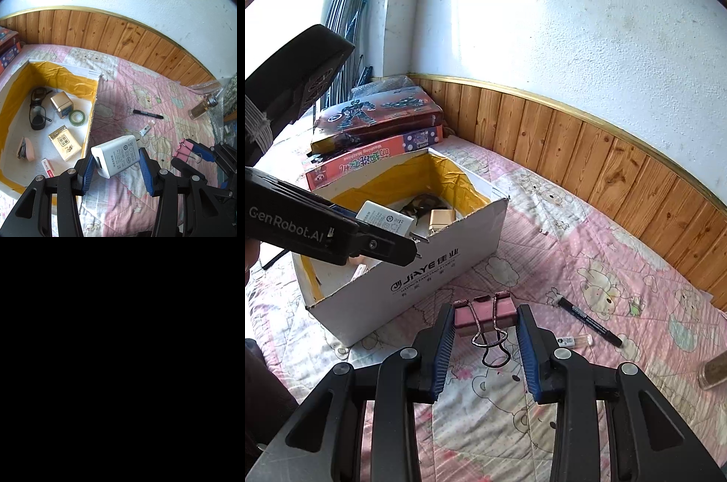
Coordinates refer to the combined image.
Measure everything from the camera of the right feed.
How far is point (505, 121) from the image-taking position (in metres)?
0.647

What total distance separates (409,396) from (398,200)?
0.450 meters

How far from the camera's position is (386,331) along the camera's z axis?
280 mm

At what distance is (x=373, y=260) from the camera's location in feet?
1.179

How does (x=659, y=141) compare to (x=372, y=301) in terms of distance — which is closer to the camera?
(x=372, y=301)

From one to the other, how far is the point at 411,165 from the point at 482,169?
0.825ft

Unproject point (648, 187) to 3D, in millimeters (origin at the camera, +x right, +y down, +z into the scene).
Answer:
(399, -136, 446)

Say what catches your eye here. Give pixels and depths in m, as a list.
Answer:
- pink binder clip (484, 313): 0.111 m
- wood-panelled wall (614, 163): 0.484 m
- black marker (590, 322): 0.319 m
- pink quilt (559, 260): 0.417 m
- small white tube (574, 340): 0.297 m
- box (426, 267): 0.276 m

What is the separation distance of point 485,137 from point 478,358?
0.683 m

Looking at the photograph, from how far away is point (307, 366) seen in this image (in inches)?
8.22

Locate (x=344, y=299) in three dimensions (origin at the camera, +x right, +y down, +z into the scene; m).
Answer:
(-0.145, 0.058, 0.197)

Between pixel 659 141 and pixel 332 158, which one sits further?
pixel 332 158

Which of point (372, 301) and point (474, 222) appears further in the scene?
point (474, 222)

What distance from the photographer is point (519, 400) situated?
237mm

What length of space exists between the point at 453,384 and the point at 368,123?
0.727 meters

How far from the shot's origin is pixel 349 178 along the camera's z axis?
0.342 meters

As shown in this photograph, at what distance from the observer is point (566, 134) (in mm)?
539

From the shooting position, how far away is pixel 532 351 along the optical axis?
0.265ft
